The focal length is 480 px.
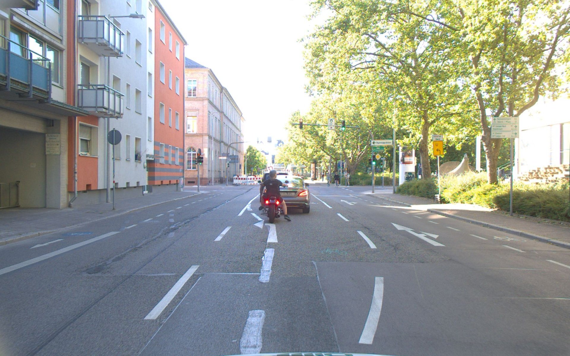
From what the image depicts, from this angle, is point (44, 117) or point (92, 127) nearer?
point (44, 117)

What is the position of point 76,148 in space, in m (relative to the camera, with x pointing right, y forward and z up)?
(-8.71, 19.56, 1.02)

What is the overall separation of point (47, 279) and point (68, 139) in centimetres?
1355

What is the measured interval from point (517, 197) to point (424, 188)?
10594 millimetres

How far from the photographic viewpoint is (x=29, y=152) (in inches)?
750

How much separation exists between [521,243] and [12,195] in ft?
59.2

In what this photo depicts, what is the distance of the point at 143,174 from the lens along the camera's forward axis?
29.5m

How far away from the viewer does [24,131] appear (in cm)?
1743

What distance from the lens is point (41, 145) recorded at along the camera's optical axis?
19.1m

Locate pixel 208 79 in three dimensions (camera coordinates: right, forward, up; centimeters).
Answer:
(-995, 5871, 1115)

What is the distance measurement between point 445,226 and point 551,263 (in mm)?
6050

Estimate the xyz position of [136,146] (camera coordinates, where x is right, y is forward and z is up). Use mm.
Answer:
(-8965, 28001, 1601)

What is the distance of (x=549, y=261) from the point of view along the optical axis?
29.4 ft

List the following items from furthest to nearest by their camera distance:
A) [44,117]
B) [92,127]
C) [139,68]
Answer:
[139,68]
[92,127]
[44,117]

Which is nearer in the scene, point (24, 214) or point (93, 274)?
point (93, 274)

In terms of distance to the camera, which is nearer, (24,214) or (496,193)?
(24,214)

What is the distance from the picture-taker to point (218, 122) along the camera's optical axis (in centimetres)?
6953

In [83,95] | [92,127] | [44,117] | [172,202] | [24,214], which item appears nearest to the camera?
[24,214]

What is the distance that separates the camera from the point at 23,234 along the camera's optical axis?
39.4 feet

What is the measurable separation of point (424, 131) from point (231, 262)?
25462 millimetres

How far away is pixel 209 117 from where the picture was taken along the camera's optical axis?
6111cm

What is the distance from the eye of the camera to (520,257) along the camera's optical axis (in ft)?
30.5

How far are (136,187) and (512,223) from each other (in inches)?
834
